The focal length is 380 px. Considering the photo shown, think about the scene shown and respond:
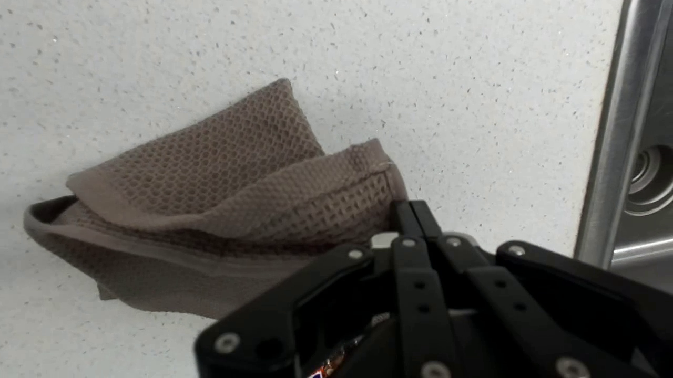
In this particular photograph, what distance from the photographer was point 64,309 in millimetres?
304

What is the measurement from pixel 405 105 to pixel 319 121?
6.6 centimetres

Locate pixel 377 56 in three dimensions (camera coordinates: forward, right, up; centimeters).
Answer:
(27.1, 2.6, 9.0)

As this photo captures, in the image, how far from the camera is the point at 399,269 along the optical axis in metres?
0.105

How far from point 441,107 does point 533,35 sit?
8.5 cm

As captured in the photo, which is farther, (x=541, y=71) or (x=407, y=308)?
(x=541, y=71)

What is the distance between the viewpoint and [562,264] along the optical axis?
11.1 cm

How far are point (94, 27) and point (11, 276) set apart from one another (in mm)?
197

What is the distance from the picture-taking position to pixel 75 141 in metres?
0.256

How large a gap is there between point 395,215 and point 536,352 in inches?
3.43

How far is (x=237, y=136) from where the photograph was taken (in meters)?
0.251

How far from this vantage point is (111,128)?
256 millimetres

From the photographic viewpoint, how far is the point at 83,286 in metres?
0.300

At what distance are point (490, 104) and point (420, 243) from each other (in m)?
0.217

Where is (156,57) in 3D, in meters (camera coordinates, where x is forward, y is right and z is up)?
(0.245, -0.117, 0.081)

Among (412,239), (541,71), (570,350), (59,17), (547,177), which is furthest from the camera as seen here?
(547,177)

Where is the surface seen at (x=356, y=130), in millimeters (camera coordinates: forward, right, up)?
(290, 12, 41)

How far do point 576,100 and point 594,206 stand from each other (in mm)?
111

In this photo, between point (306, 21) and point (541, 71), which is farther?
point (541, 71)

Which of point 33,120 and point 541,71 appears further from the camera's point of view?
point 541,71

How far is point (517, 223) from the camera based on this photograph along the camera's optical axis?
35.5cm

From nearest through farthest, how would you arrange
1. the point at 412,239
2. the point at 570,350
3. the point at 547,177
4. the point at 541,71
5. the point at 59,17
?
the point at 570,350 < the point at 412,239 < the point at 59,17 < the point at 541,71 < the point at 547,177

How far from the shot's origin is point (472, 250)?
121 mm
